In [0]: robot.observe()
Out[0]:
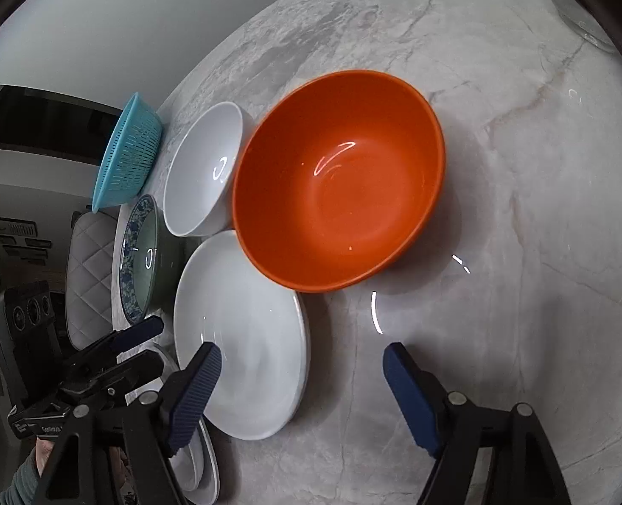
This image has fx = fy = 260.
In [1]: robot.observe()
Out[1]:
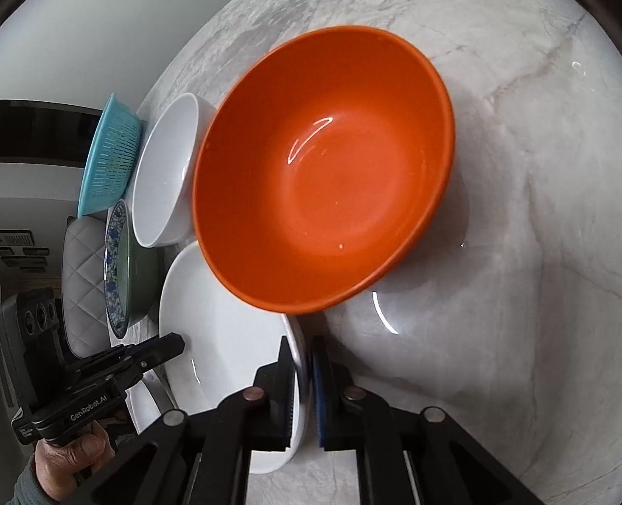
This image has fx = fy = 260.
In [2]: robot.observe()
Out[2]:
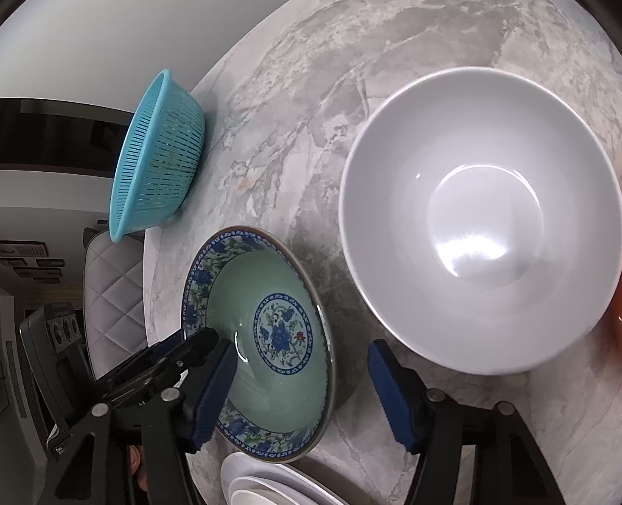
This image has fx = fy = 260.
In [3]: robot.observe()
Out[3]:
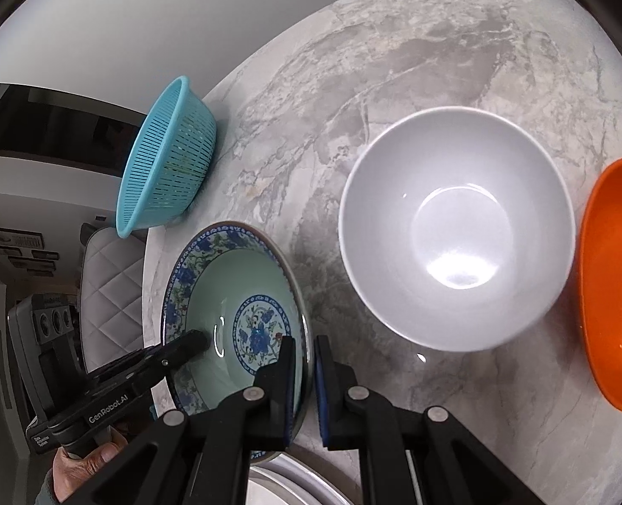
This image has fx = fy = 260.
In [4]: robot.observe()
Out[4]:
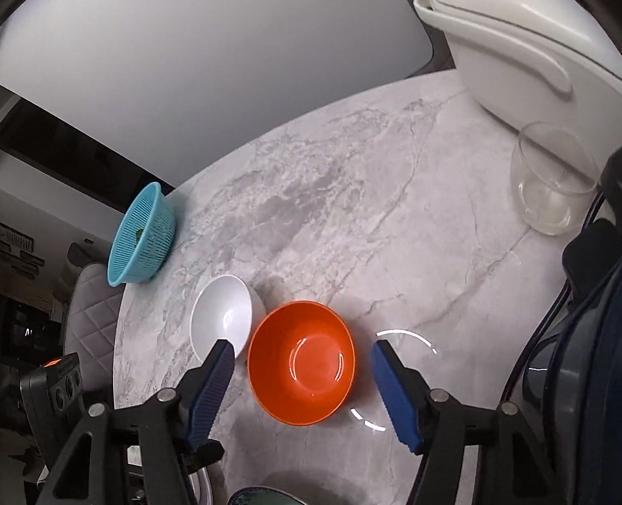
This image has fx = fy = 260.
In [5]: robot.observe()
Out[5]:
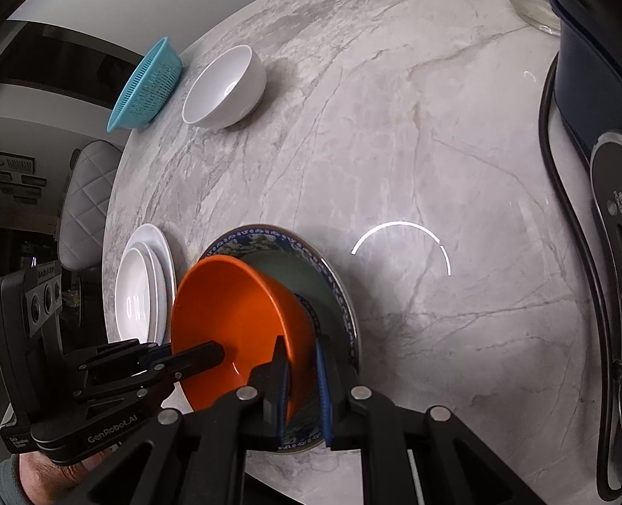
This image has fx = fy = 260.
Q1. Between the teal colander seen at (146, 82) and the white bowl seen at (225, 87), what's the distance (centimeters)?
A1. ~25.1 centimetres

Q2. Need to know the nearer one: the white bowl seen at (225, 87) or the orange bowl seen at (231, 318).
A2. the orange bowl

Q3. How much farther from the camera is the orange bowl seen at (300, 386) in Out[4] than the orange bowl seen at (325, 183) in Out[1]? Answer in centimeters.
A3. 11.6 centimetres

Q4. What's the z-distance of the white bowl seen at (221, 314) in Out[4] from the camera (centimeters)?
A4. ~31.9 centimetres

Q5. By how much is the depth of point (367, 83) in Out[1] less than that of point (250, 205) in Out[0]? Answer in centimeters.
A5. 5.3 centimetres

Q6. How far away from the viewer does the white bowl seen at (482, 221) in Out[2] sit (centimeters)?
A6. ~10.8 centimetres

